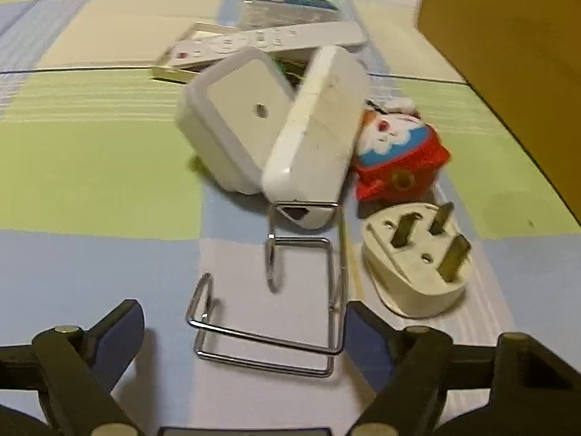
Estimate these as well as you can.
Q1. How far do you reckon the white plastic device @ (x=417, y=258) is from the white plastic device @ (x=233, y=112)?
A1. 4.2 inches

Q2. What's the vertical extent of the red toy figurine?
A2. 1.8 inches

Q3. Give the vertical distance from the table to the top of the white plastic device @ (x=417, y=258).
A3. 1.4 inches

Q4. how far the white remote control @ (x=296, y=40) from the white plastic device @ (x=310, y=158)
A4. 5.7 inches

